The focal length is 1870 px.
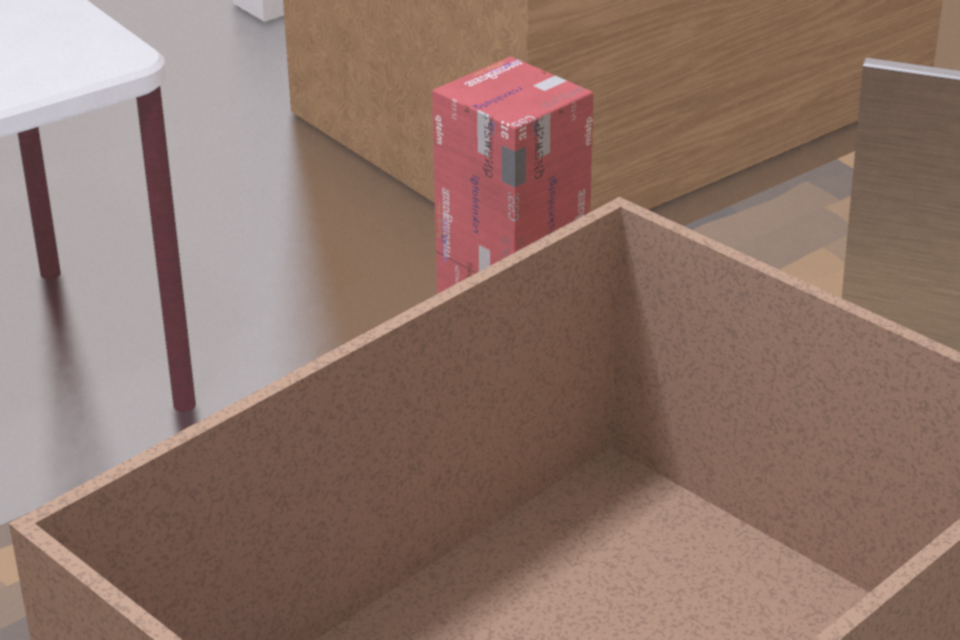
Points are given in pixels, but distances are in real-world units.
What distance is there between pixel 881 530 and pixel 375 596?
0.273 m

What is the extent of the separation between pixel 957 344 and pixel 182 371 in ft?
4.112

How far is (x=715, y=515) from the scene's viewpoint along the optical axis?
42.26 inches

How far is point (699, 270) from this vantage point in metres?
1.012

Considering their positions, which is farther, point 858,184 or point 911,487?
point 858,184

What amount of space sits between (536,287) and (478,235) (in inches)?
4.55

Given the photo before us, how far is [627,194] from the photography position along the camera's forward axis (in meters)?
2.627

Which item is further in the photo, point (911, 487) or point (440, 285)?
point (440, 285)

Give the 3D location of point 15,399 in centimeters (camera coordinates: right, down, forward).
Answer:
(-57.1, 9.8, 229.9)

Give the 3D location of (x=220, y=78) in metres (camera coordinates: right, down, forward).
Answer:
(-0.423, -0.394, 3.047)

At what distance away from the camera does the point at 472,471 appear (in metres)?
1.033

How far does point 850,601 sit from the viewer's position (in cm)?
101.1

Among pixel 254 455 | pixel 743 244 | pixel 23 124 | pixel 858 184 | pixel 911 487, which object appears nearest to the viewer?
pixel 254 455

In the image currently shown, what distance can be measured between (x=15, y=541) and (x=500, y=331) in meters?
0.298

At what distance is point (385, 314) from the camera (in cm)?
245.3

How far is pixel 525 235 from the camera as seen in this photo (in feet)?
3.600

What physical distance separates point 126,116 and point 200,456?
2.144m

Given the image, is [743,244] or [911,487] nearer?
[911,487]

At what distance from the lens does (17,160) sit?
9.240 feet

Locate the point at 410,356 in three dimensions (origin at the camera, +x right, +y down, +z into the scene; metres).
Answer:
(-0.035, 0.019, 0.954)

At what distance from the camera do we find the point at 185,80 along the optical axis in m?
3.041

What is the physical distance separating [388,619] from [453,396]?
0.125 m

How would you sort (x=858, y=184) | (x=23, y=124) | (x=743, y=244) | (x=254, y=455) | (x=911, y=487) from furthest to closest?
(x=23, y=124)
(x=743, y=244)
(x=858, y=184)
(x=911, y=487)
(x=254, y=455)
